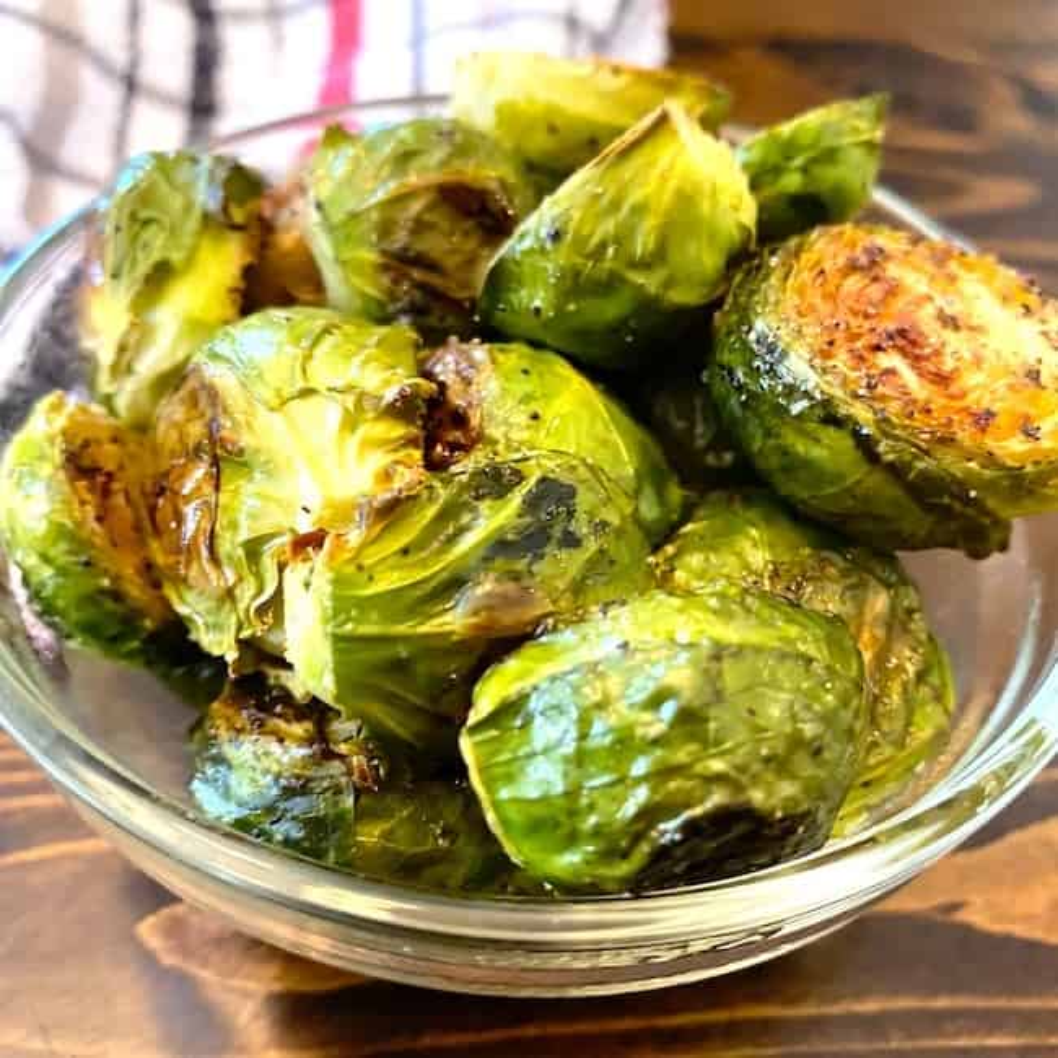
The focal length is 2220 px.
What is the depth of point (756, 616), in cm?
21.8
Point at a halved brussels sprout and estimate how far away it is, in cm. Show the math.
Pixel: (669, 739)
Endpoints: (471, 782), (861, 697)
Size in the image = sqrt((861 - 471)**2 + (782 - 697)**2) = 399 px
Physical size ~ 3.8 cm
Distance from the camera = focal length * physical size / size in the image = 2220 * 3.8 / 399 = 21.1 cm
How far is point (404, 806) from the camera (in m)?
0.230
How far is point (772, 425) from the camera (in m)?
0.241
